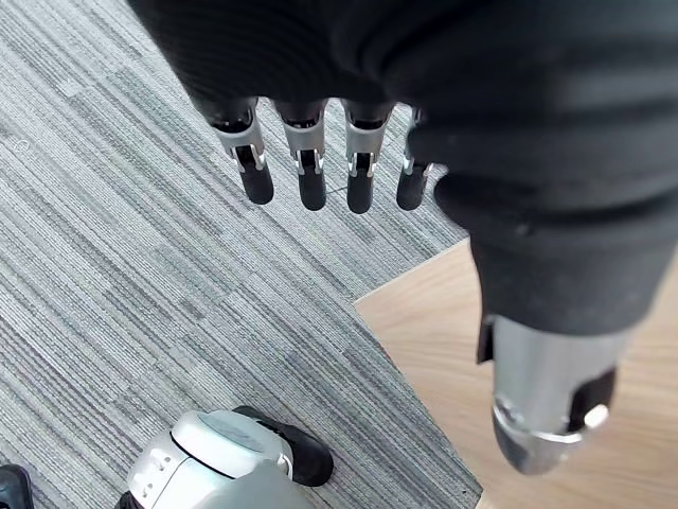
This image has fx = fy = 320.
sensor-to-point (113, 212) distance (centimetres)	55.4
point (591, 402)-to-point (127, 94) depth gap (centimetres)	56.5
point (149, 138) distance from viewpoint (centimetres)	60.8
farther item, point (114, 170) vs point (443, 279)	point (114, 170)
